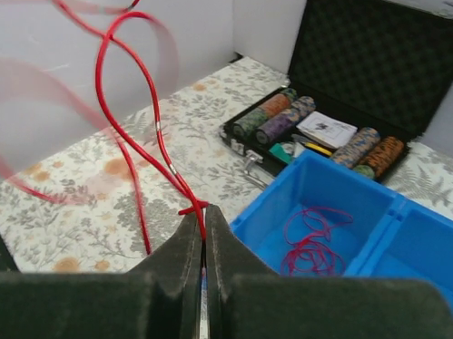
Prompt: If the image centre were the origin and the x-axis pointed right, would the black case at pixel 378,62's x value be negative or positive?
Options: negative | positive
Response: positive

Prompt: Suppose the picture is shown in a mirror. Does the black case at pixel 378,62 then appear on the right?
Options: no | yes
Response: no

